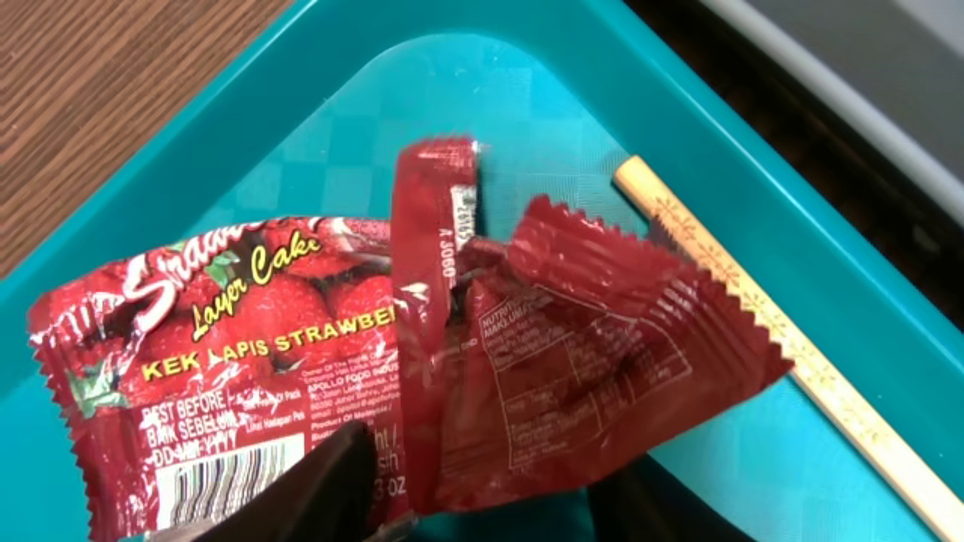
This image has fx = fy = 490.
Robot, how far forward along the approach axis is the teal serving tray @ (631,136) from your fingertips? A rough figure will do. Say it as you would aloud.
Four centimetres.

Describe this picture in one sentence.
Two dark gripper fingers are at a shiny red strawberry layer cake wrapper in a teal tray, with a light wooden stick with a flower-like pattern lying beside it.

Please report the up or down distance, in the wrist camera image, between the gripper's pointing line and the shiny red snack wrapper @ (497,331). A rough figure will do. Say it as you would aloud.
Three centimetres up.

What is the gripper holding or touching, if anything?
A red snack wrapper

I need to line up with the teal serving tray @ (631,136). How far sideways? A rough figure will do. Say it as you would aloud.
Three centimetres right.

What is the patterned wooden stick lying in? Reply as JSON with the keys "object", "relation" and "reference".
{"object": "patterned wooden stick", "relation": "in", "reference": "teal tray"}

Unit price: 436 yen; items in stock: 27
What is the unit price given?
The unit price is 436 yen.

